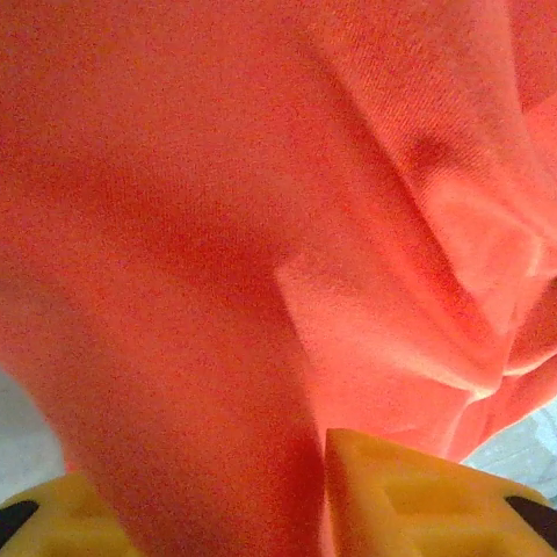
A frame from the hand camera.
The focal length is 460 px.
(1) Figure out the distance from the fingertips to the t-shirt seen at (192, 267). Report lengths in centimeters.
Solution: roughly 4.3 cm
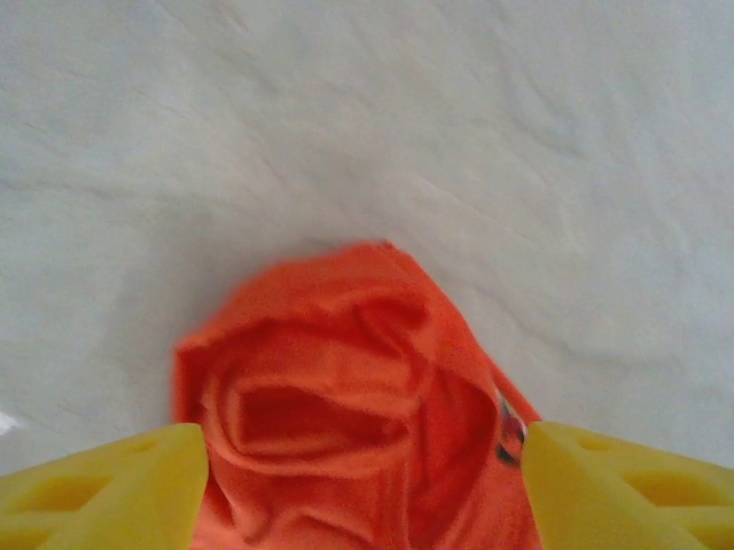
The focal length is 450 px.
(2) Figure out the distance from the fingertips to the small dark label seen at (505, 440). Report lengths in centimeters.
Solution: roughly 19.6 cm
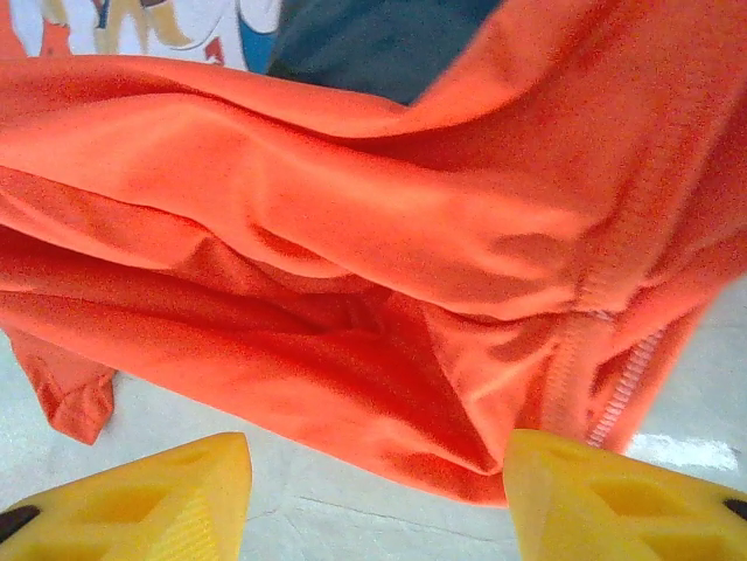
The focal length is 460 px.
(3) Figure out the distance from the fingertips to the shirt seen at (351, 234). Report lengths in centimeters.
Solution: roughly 6.2 cm
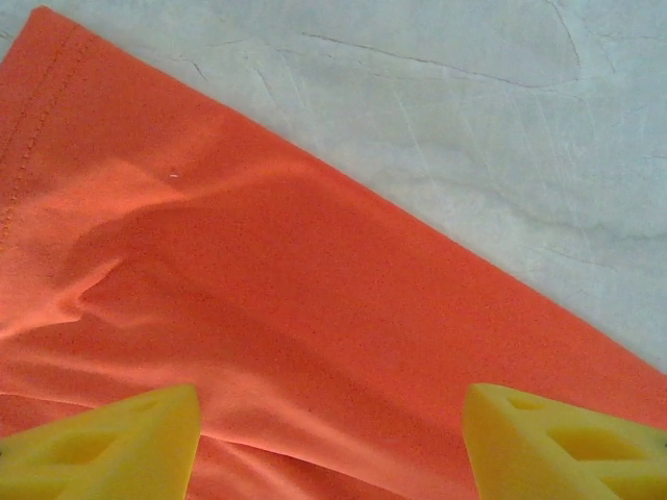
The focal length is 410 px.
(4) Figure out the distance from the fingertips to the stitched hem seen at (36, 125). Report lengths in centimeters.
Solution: roughly 13.6 cm
